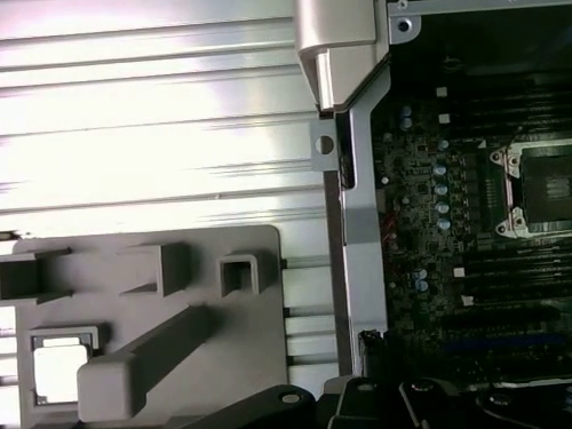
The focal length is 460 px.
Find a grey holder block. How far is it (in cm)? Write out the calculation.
Pixel: (18, 285)
Edges: (29, 252), (33, 304)
Apparent span = √((33 - 29)² + (304 - 252)²) = 52 px
Physical span ≈ 3.8 cm
Distance = focal length · physical span / apparent span = 460 · 3.8 / 52 = 33.6 cm
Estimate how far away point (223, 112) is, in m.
0.370
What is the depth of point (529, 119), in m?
0.349
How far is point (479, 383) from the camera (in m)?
0.284
